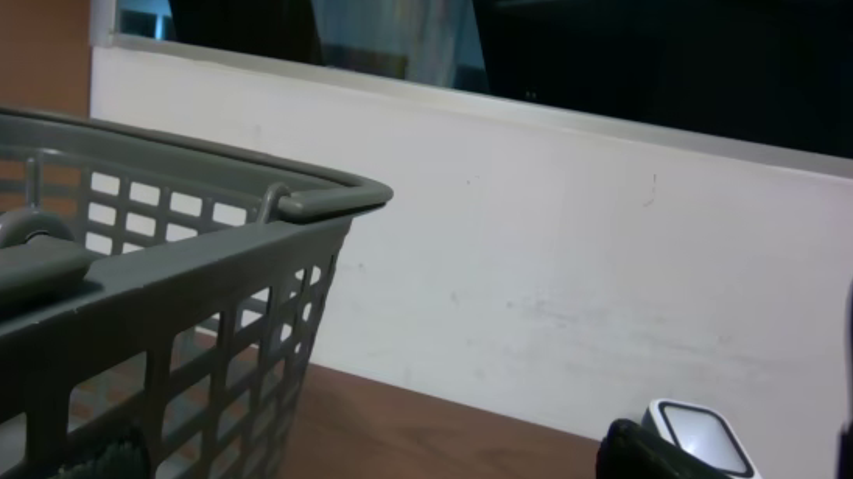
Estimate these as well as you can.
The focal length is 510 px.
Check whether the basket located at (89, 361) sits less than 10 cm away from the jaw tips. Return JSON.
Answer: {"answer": true}
